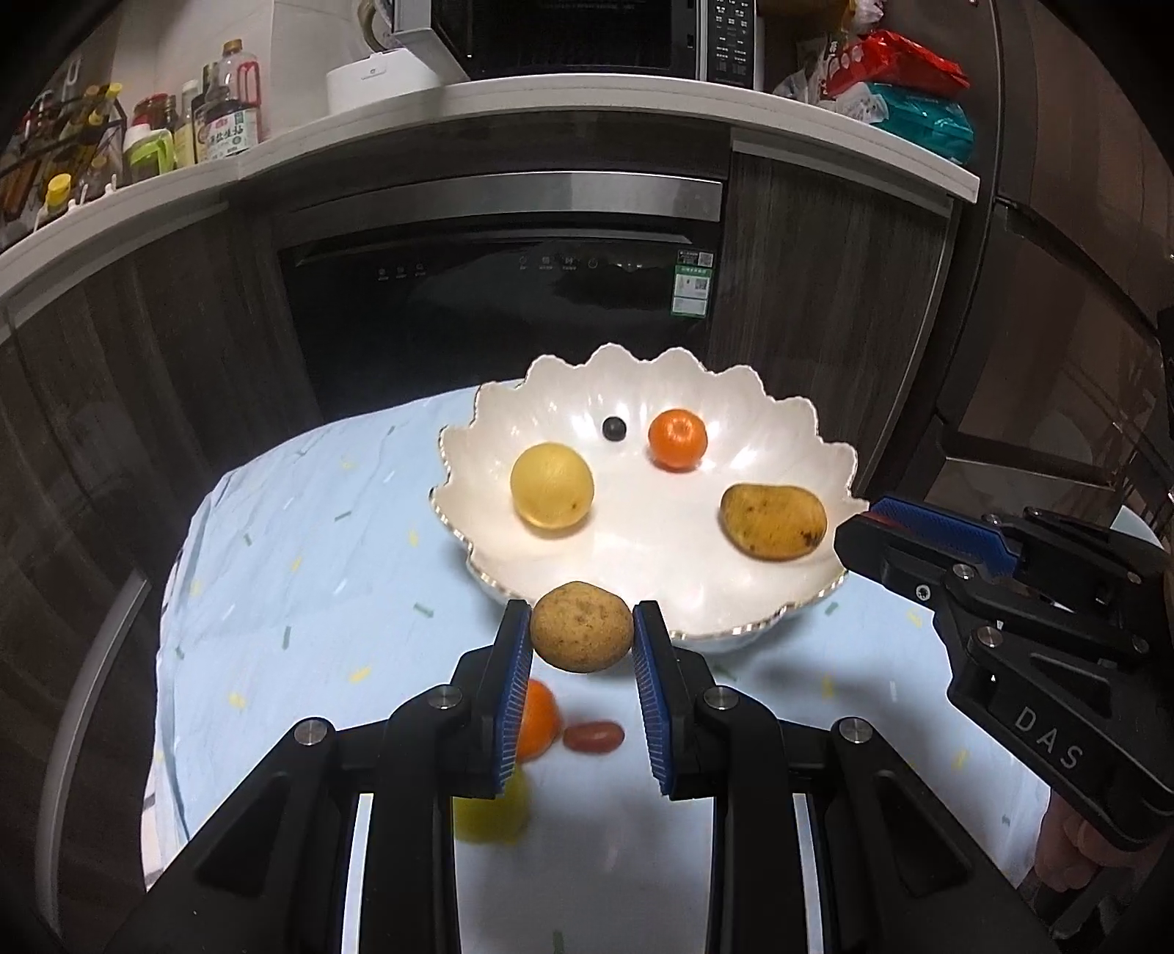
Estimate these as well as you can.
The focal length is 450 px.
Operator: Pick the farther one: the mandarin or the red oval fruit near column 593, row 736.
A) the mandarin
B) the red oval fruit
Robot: A
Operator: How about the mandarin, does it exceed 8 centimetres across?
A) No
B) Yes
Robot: A
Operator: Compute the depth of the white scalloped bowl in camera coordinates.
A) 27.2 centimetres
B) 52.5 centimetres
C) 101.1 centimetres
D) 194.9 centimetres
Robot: A
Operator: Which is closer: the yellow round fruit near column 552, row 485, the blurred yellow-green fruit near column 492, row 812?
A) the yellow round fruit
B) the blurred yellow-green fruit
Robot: B
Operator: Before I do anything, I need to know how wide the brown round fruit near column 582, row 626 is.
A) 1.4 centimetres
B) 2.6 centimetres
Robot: B
